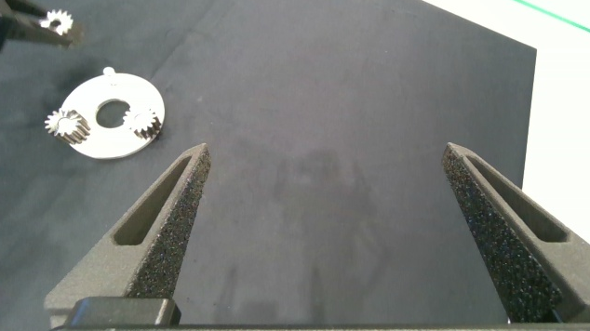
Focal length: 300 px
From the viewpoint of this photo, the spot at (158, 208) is 3.7 inches away.
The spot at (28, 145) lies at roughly 16.4 inches from the camera.
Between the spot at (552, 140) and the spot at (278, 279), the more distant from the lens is the spot at (552, 140).
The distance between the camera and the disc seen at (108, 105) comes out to 17.8 inches.
